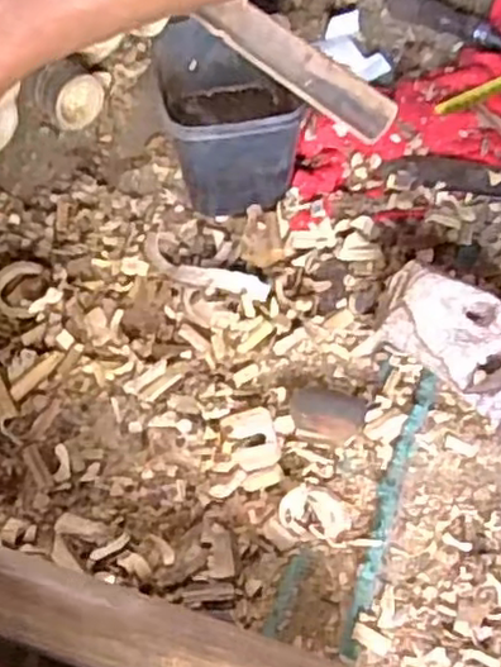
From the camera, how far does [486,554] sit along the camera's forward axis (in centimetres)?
57.1

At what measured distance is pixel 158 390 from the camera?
0.654m

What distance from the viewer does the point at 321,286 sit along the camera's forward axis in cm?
68.6

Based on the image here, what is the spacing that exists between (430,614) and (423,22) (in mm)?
573

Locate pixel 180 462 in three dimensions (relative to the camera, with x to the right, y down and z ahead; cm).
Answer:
(-5.5, 10.4, 62.9)

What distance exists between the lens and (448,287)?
0.622 meters

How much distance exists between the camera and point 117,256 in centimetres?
71.7

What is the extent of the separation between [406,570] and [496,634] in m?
0.079

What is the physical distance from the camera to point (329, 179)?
2.387 ft

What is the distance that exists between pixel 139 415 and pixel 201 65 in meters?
0.294

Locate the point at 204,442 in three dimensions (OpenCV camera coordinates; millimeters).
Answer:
(-36, 88, 632)

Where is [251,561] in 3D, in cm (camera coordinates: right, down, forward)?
(0.1, 17.4, 58.8)

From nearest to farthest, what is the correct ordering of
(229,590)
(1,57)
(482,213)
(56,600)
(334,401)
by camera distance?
1. (1,57)
2. (56,600)
3. (229,590)
4. (334,401)
5. (482,213)

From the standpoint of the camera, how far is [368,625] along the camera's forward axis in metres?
0.555

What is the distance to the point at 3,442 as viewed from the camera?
63.9 centimetres

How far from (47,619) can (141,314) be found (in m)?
0.277

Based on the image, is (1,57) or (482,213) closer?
(1,57)

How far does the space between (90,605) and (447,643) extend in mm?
254

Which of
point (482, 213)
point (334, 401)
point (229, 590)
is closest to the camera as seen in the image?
point (229, 590)

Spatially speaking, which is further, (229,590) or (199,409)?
(199,409)

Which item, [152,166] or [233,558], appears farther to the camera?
[152,166]

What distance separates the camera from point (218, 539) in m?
0.595

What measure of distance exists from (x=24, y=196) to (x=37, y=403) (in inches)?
7.99
